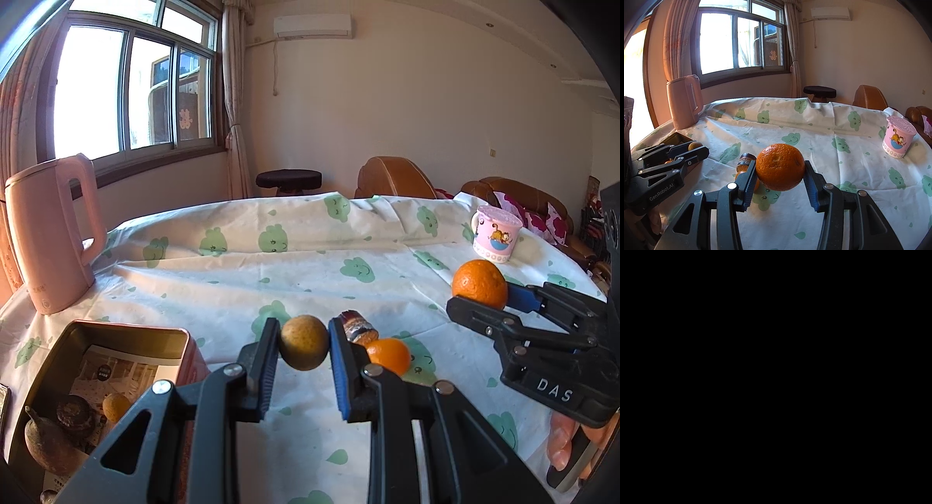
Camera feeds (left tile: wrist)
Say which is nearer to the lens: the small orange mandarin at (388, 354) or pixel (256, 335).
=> small orange mandarin at (388, 354)
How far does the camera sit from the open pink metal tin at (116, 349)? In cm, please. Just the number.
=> 16.7
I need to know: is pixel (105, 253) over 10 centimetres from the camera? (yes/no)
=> yes
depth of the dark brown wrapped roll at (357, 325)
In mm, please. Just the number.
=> 182
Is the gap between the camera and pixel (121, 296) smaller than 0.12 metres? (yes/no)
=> no
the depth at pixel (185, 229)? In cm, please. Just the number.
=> 34.0
